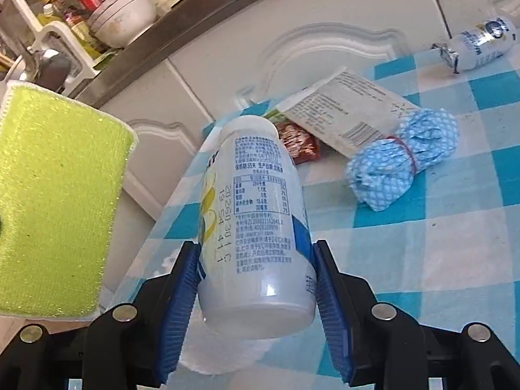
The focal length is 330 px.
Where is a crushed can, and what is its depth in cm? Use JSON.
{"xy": [477, 43], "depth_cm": 25.9}
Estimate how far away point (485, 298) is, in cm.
13.8
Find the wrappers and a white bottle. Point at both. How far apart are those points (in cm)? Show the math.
Wrappers: pixel (342, 120), depth ~ 29.6 cm
White bottle: pixel (252, 221), depth ~ 10.5 cm
Difference in the image plane ~ 10.1 cm
Depth difference = 29.6 - 10.5 = 19.1 cm
Distance = sqrt(difference in the image plane**2 + depth difference**2) = sqrt(10.1**2 + 19.1**2) = 21.6 cm
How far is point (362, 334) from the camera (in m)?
0.07
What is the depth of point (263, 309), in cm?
8.8
